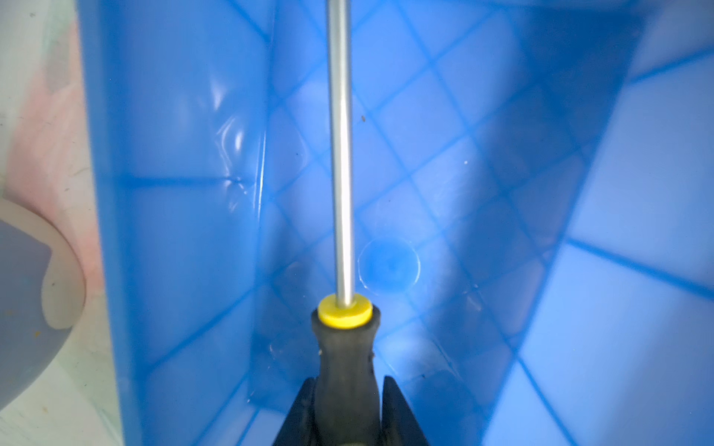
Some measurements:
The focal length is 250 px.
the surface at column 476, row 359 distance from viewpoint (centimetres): 11
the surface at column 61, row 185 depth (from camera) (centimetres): 13
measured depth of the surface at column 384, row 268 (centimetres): 11
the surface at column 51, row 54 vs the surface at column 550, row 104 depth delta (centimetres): 3
